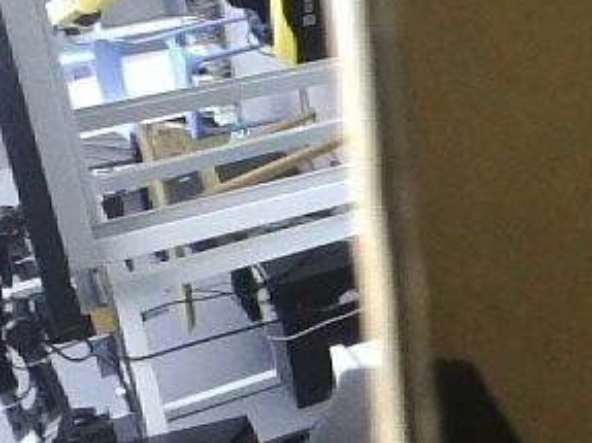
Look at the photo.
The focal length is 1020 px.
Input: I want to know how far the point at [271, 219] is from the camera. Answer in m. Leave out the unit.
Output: 1.515
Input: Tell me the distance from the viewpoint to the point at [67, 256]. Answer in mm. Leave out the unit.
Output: 1256
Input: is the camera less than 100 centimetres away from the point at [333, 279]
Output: no
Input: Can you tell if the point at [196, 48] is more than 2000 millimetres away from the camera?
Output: yes
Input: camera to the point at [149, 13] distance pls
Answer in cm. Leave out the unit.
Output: 353.0
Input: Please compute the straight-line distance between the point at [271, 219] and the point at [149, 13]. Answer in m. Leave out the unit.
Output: 2.187
